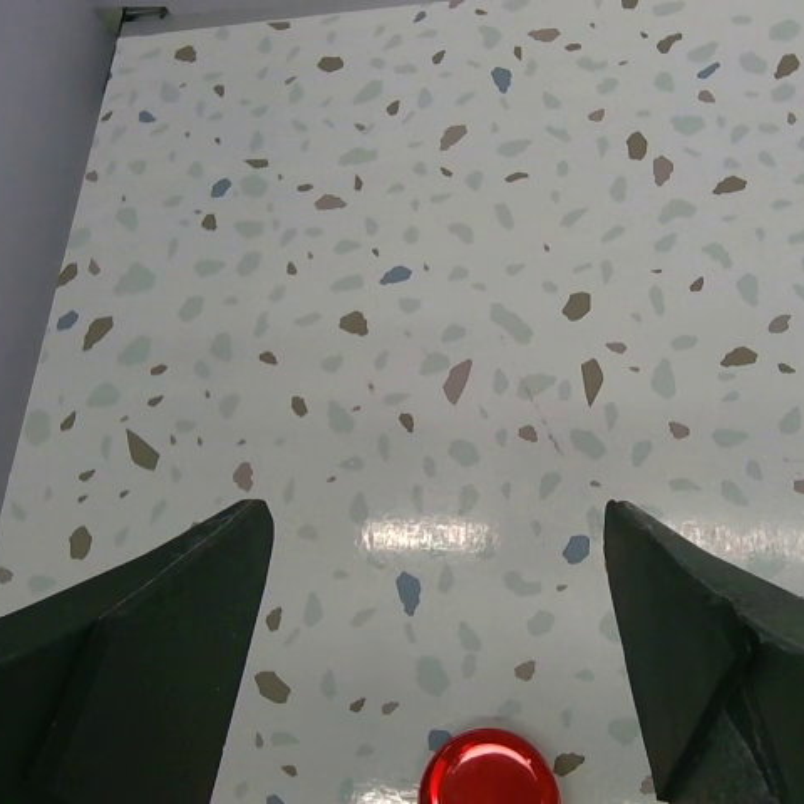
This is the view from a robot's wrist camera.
- Is the red lid at (488, 766) located at the right of the gripper, in this picture?
- Yes.
- Range to the red lid at (488, 766)?
- ~292 mm.
